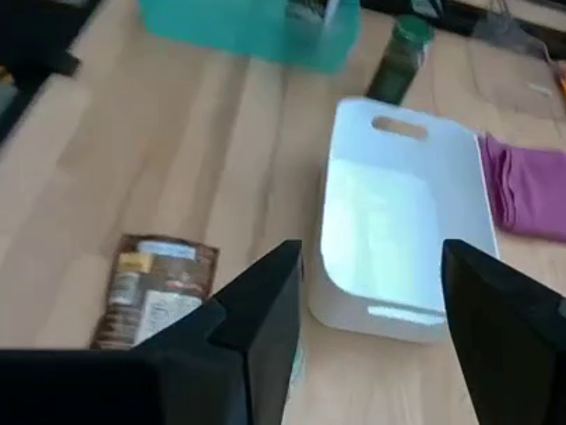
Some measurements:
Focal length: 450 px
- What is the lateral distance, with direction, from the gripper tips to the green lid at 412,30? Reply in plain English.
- Probably 7.9 cm right.
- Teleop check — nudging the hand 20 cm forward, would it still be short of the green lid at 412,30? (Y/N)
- Y.
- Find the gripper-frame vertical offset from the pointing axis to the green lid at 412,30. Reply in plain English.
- Move 3.5 cm up.
